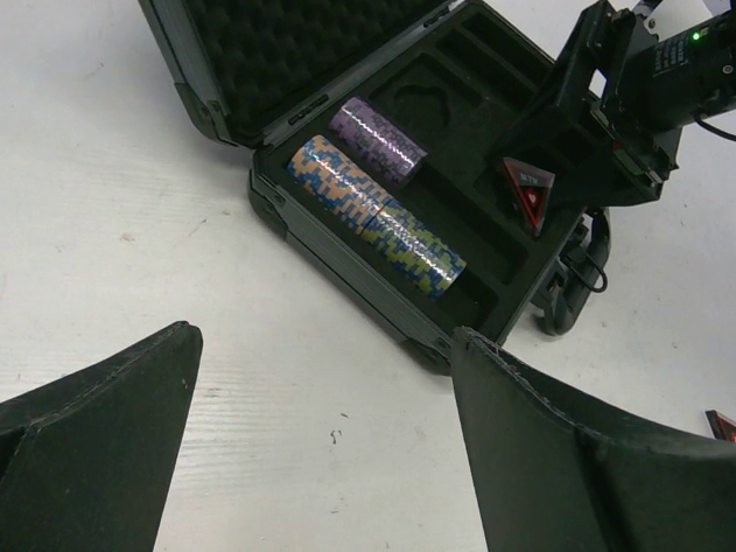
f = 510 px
gripper advance to level with the lid: 26.6 centimetres
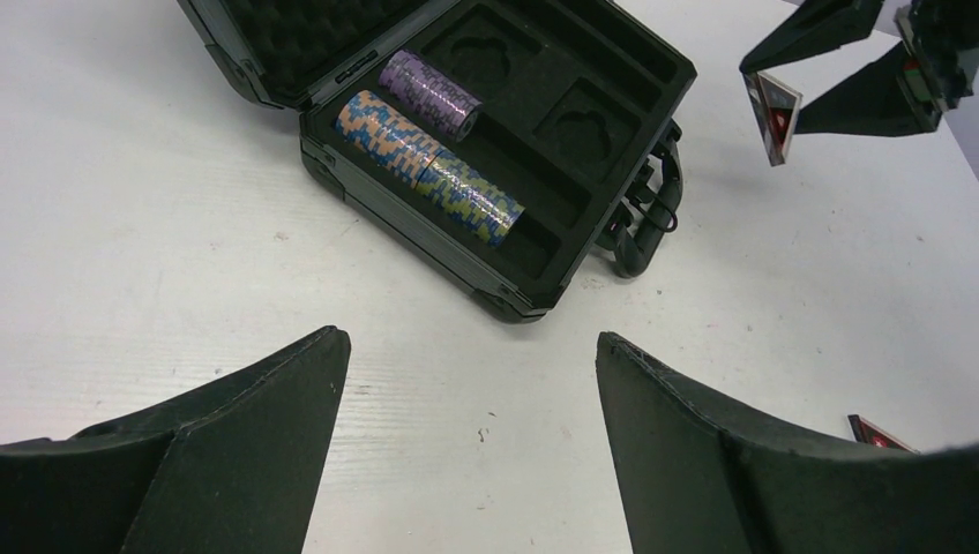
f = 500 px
gripper advance to level with the lid: 24.7 centimetres
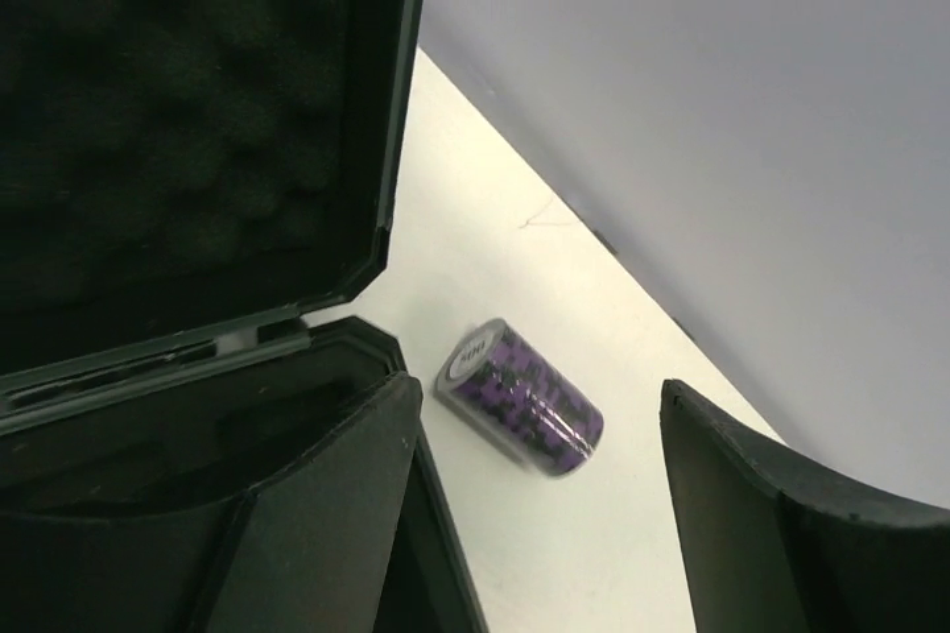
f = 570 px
gripper advance to level with the lid at (203,115): 3.6 centimetres
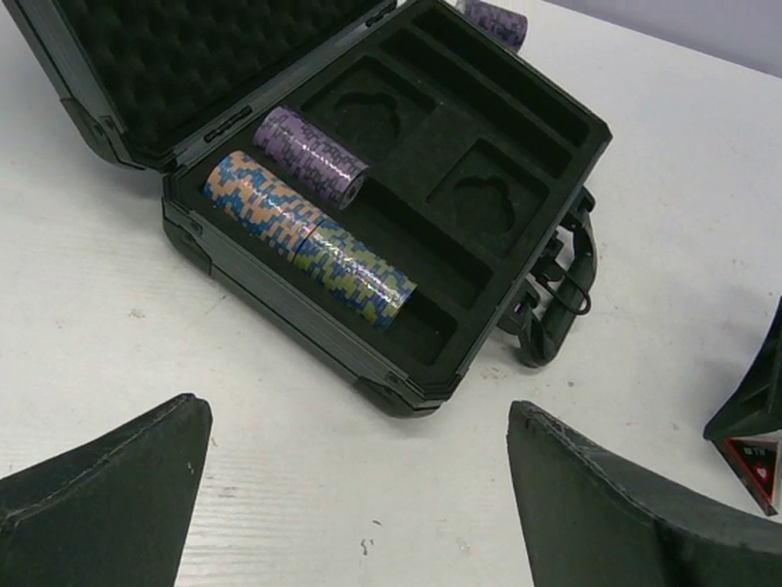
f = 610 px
gripper advance to level with the lid: 26.9 centimetres
